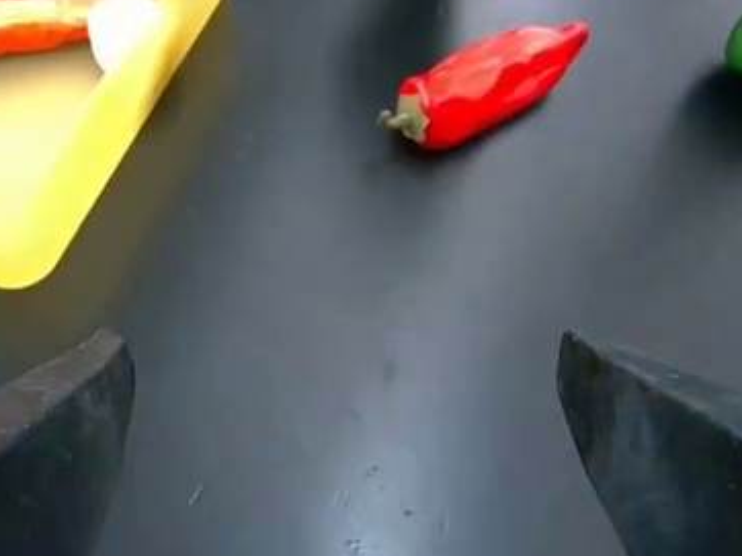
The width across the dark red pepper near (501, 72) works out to 4.5 cm.
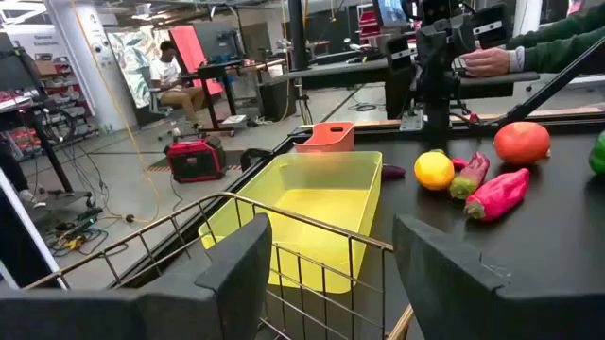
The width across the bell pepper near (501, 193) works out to 4.2 cm.
